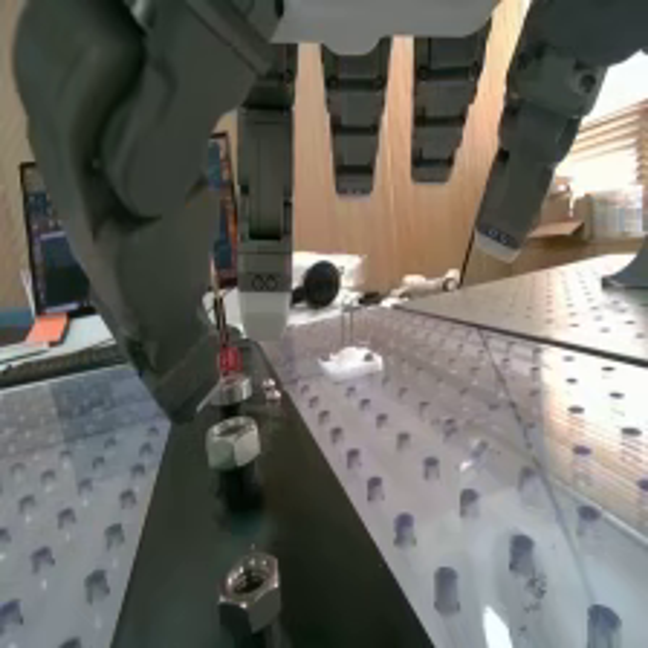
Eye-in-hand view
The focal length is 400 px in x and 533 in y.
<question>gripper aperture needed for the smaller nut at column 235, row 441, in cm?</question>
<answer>2.0 cm</answer>
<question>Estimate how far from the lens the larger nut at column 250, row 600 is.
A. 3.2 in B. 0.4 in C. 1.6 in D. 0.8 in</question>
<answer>A.</answer>
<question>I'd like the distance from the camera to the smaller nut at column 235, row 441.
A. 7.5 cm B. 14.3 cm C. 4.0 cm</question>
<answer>B.</answer>
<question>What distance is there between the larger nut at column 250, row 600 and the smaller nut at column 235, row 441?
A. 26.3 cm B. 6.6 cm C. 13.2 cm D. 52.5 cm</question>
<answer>B.</answer>
